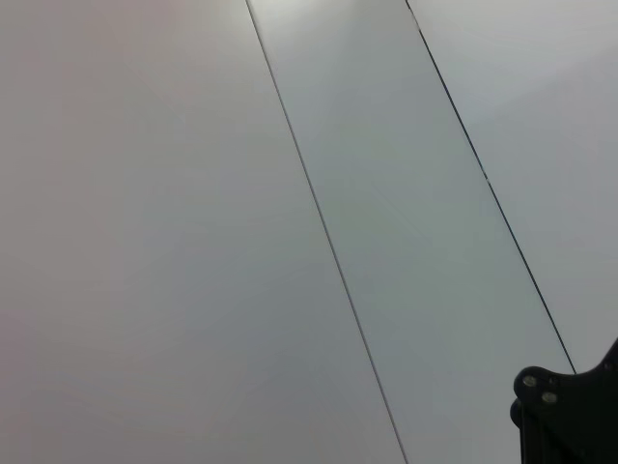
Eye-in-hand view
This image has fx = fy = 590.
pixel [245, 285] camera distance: 0.47 m
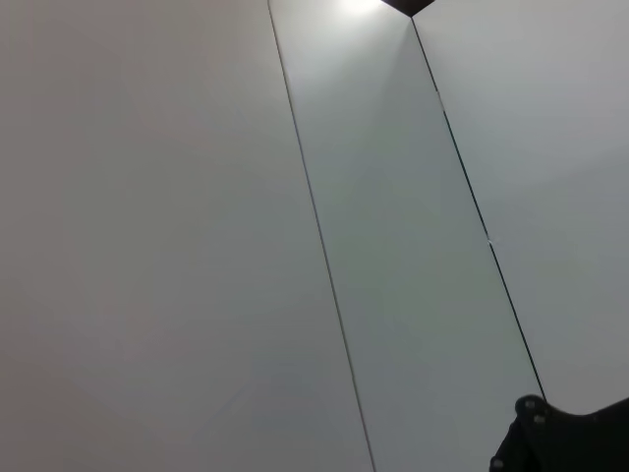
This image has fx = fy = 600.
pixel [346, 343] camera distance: 0.60 m
